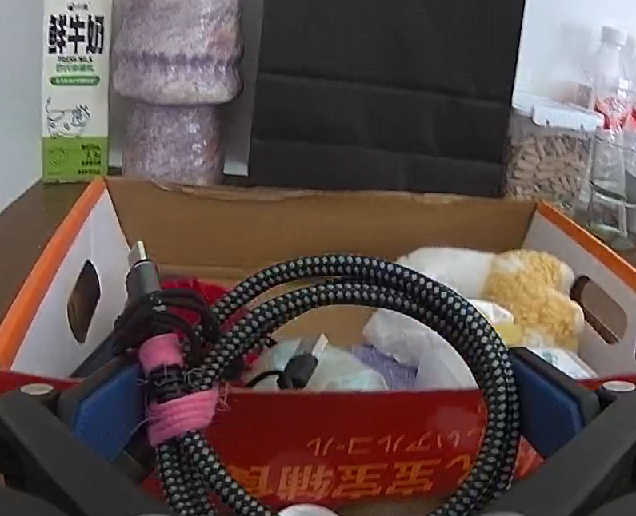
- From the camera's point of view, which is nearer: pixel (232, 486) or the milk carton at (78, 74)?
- Pixel (232, 486)
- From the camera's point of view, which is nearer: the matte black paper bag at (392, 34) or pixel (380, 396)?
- Pixel (380, 396)
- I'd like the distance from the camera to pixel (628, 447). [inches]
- Approx. 3.0 in
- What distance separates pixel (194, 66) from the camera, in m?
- Approx. 0.524 m
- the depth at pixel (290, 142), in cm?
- Approx. 56.3 cm
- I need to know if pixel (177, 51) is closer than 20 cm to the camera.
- No
